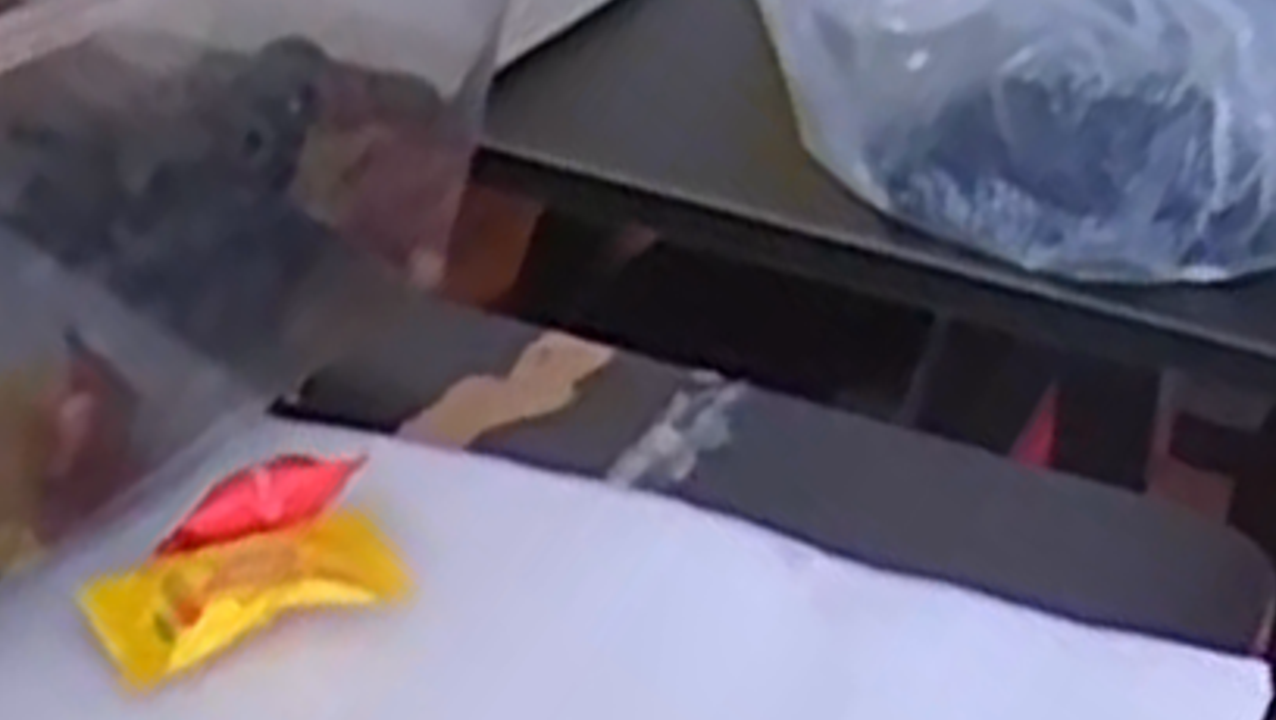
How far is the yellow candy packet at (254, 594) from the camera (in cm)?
48.8
